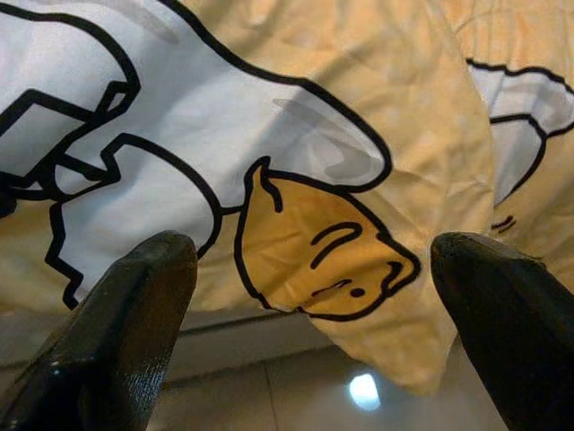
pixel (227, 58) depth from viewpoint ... 20.5 centimeters
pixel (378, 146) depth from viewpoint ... 23.3 centimeters
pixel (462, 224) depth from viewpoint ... 25.7 centimeters
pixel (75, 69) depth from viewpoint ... 18.0 centimeters
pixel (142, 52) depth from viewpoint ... 19.0 centimeters
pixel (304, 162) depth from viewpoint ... 23.8 centimeters
